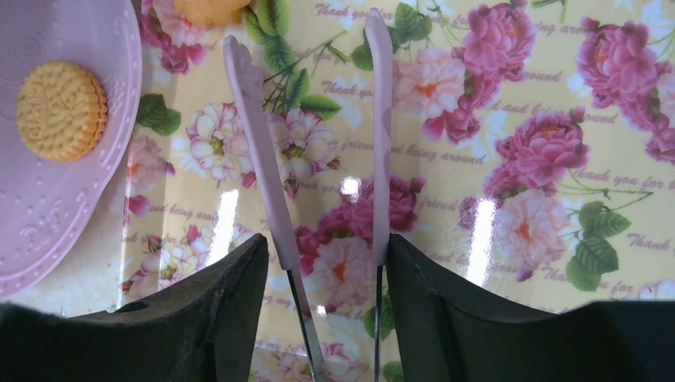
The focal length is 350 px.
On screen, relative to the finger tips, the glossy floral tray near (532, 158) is higher.
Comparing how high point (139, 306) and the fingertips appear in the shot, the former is lower.
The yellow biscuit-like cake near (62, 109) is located 14.3 cm from the end effector's fingertips.
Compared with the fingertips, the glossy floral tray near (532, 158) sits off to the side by 8.6 cm to the right.
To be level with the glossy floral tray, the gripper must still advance 2.3 cm.
